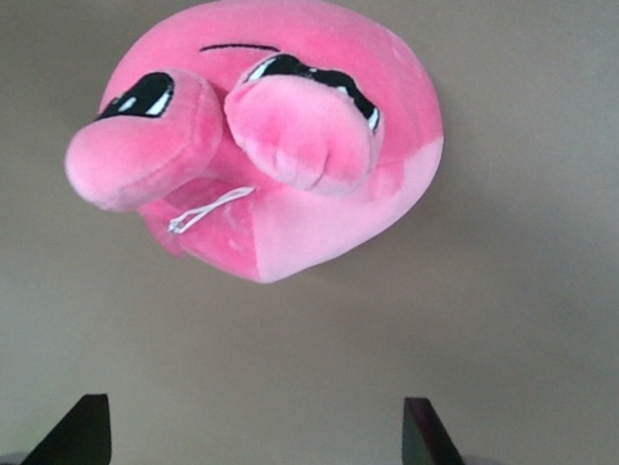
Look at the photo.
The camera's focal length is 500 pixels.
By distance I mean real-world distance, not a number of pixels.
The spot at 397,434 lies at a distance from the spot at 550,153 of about 0.267 meters.
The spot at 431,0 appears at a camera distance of 0.304 meters.
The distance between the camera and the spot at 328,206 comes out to 0.227 meters.
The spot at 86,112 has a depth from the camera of 0.356 meters.
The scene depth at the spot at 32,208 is 0.392 meters.
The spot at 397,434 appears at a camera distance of 0.441 meters.
